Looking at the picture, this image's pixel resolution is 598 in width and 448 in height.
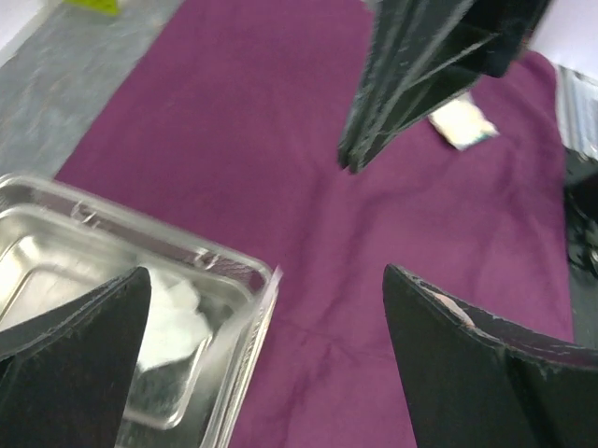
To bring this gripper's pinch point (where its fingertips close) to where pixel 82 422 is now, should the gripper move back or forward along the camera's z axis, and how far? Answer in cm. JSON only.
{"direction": "back", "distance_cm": 5.8}

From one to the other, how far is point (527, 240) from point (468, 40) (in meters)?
0.432

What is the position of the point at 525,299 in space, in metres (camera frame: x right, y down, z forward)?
(0.263, 0.088, 0.488)

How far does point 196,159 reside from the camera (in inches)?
17.74

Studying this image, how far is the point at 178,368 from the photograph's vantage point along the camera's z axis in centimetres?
33.9

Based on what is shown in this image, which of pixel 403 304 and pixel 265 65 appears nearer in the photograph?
pixel 403 304

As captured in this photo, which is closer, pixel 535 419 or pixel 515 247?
pixel 535 419

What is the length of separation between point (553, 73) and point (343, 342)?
619 millimetres

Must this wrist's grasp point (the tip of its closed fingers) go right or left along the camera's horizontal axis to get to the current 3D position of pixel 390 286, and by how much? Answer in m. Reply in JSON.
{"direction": "right", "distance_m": 0.044}

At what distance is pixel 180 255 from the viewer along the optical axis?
1.113 ft

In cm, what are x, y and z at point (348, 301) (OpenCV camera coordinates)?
(5.0, 8.0, 42.3)

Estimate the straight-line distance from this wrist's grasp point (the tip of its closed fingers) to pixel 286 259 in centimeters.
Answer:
27.8

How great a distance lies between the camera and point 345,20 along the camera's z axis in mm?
639

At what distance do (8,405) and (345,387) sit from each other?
0.354 m

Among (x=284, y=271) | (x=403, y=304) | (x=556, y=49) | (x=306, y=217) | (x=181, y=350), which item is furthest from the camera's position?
(x=556, y=49)

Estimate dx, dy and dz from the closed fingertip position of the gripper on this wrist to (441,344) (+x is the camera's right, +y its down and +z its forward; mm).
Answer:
(47, 11, -48)

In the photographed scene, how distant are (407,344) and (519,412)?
0.054m

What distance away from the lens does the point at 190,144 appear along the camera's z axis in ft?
1.498

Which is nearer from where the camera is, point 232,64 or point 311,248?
point 311,248

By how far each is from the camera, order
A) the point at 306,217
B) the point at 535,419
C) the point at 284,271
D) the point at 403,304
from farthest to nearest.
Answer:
the point at 306,217 → the point at 284,271 → the point at 403,304 → the point at 535,419

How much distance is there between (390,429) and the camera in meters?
0.378

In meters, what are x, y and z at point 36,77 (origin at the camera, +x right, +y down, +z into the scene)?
(-0.305, -0.170, 0.445)

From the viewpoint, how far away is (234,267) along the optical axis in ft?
1.129

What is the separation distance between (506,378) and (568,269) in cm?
54.7

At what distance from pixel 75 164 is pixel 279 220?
0.225 m

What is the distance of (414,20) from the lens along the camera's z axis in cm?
14.8

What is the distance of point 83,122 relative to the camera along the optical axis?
435 millimetres
